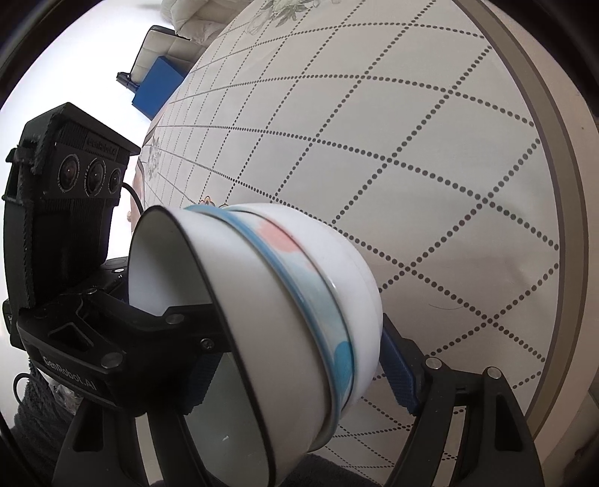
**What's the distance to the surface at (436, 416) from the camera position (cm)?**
Roughly 4.5 centimetres.

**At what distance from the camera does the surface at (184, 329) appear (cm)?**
The surface at (184, 329) sits about 7.0 centimetres away.

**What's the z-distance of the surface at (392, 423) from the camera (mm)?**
Depth: 108 millimetres.

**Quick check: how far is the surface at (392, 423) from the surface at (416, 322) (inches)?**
Around 3.0 inches.

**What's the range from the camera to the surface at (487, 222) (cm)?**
Somewhere near 7.0 centimetres.

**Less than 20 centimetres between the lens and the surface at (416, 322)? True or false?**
true

